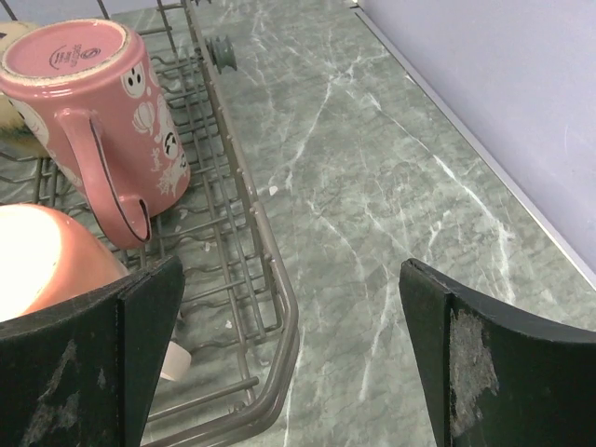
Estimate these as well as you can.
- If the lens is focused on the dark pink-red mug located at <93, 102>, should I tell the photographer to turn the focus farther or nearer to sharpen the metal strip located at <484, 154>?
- Farther
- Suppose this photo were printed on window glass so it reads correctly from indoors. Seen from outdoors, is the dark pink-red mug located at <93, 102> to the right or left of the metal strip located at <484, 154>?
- Right
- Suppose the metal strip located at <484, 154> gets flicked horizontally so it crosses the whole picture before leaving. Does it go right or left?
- Left
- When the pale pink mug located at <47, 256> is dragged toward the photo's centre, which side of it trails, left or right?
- Left
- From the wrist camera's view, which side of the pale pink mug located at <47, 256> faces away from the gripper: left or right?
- Left
